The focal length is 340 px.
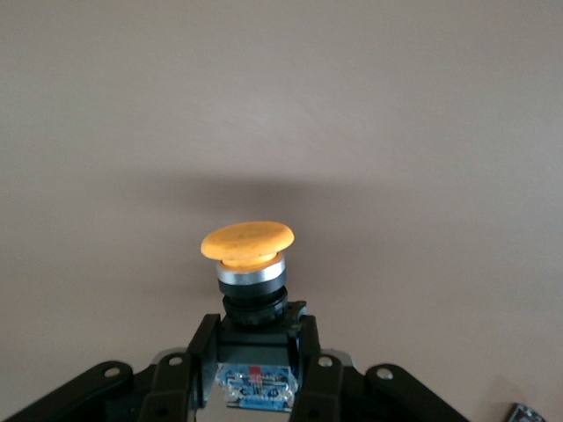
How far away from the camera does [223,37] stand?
295 mm

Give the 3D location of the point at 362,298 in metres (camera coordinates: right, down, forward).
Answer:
(0.079, 0.087, 0.342)

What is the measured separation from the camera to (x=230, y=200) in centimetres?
32.0

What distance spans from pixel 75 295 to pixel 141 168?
5.67 inches

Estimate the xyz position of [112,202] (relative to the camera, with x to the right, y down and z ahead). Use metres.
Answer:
(-0.160, -0.009, 0.316)

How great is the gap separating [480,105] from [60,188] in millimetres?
397

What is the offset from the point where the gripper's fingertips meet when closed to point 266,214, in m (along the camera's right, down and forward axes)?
(-0.005, -0.057, 0.160)

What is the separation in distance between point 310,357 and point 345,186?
220mm

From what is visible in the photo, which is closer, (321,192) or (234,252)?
(234,252)

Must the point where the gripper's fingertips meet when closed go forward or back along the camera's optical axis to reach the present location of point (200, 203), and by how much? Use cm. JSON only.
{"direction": "forward", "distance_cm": 15.6}

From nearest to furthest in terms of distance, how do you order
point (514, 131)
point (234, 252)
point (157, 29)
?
1. point (234, 252)
2. point (157, 29)
3. point (514, 131)

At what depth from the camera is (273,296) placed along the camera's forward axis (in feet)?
0.489

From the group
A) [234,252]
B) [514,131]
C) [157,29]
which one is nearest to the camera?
[234,252]

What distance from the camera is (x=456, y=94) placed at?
31.0cm

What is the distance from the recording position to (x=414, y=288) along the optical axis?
1.122 feet

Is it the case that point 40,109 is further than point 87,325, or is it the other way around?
point 87,325

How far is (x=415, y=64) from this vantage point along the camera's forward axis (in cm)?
30.5

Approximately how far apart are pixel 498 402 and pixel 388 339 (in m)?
0.149

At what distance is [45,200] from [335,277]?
0.932 ft

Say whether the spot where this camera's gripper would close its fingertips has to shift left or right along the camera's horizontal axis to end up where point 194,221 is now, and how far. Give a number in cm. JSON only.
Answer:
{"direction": "left", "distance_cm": 7.3}

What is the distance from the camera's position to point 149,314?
1.105 ft

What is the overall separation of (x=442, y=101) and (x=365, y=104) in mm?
72

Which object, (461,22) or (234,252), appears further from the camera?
(461,22)

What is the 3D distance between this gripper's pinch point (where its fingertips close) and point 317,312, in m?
0.189

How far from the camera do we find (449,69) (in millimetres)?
306

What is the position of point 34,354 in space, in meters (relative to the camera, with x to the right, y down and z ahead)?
(-0.251, 0.144, 0.340)

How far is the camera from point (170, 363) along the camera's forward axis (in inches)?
4.53
